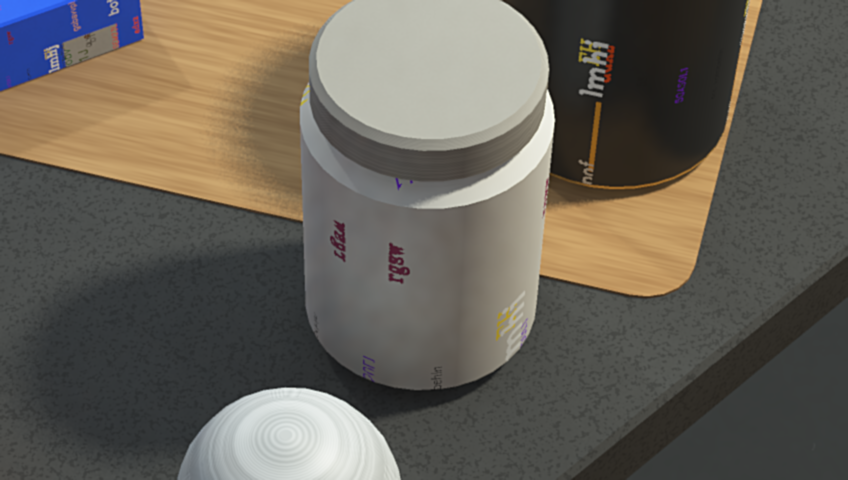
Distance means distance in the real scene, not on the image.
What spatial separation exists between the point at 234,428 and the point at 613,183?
6.62 inches

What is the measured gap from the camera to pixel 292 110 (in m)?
0.655

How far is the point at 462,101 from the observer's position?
0.518 metres

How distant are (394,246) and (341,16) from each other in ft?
0.197

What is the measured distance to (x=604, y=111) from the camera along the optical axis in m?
0.607

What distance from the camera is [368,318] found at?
0.560 m

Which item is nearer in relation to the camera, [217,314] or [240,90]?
[217,314]

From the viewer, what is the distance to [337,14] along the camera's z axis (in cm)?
53.8

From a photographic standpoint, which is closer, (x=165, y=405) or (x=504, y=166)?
(x=504, y=166)

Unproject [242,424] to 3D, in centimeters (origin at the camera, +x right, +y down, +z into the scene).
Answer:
(-4.4, 4.5, 51.1)

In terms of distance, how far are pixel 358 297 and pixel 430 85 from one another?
0.066m

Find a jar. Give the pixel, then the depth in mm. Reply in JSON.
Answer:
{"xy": [424, 187], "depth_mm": 521}

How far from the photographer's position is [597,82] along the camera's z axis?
0.599 metres

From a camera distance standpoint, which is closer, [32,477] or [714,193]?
[32,477]

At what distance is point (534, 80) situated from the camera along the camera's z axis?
524 millimetres

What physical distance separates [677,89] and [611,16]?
0.122 ft

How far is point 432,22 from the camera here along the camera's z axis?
53.6 cm

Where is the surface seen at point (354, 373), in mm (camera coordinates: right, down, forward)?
(-19, 37, 590)
